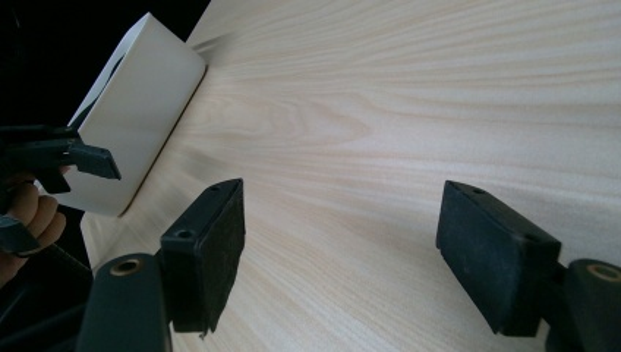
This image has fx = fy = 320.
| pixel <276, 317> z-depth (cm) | 17 |
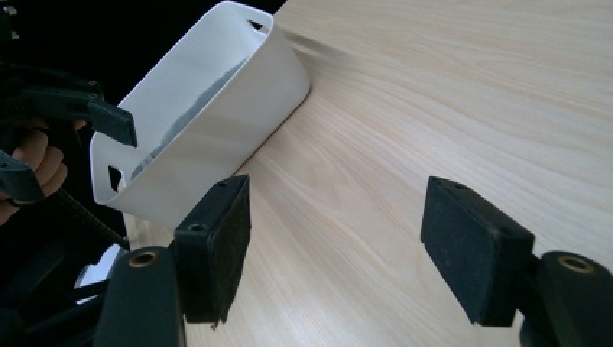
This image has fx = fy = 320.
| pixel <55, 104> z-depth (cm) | 23 |
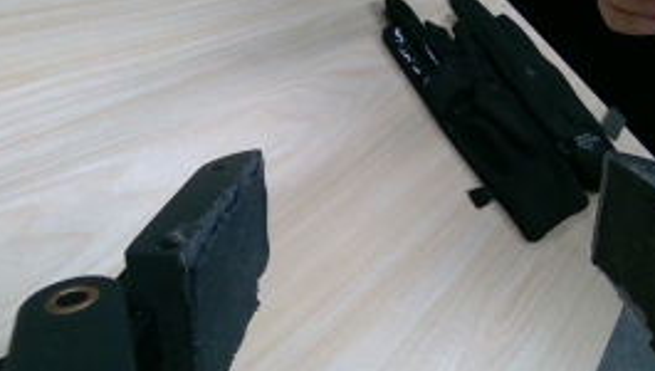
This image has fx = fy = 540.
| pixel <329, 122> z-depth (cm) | 34 |
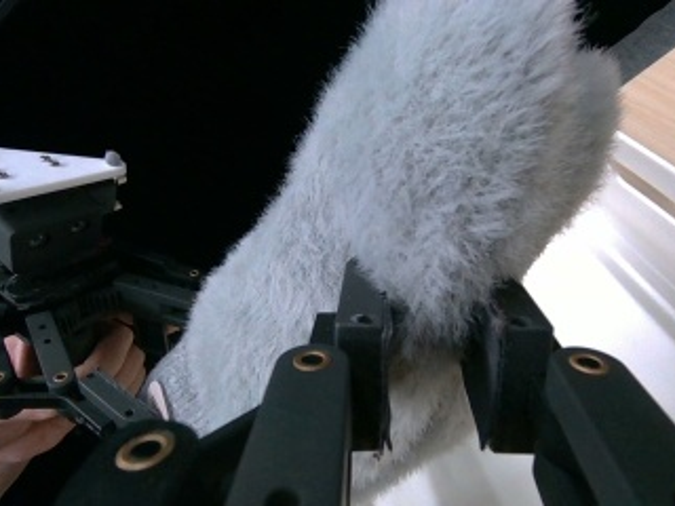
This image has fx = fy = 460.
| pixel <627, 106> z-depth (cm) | 34 |
